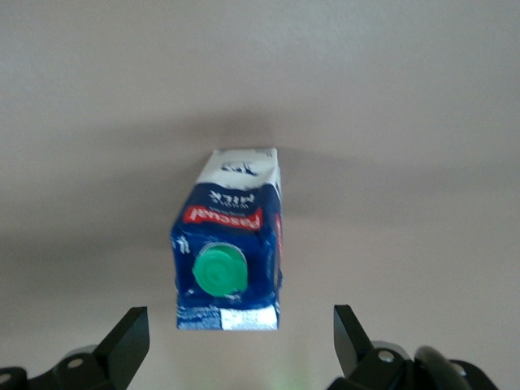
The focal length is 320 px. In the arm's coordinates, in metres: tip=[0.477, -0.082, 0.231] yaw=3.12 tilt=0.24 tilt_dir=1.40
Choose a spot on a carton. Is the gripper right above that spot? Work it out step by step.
Carton: at (229, 244)
Where the gripper would land: (245, 275)
Offset right in the image ≈ -0.011 m
Offset up in the image ≈ 0.014 m
Image right, in the arm's axes = (cos(yaw), sin(yaw)) = (cos(3.12), sin(3.12)) = (-1.000, 0.022)
Image up, in the arm's axes = (-sin(yaw), cos(yaw)) = (-0.022, -1.000)
Move = offset right × image right + offset up × image up = -0.011 × (-1.000, 0.022) + 0.014 × (-0.022, -1.000) = (0.011, -0.014) m
New position = tip + move = (0.477, -0.082) + (0.011, -0.014) = (0.488, -0.096) m
Distance to move = √(0.011² + (-0.014)²) = 0.018 m
Lined up (within 0.02 m)? 0.018 < 0.02, so yes
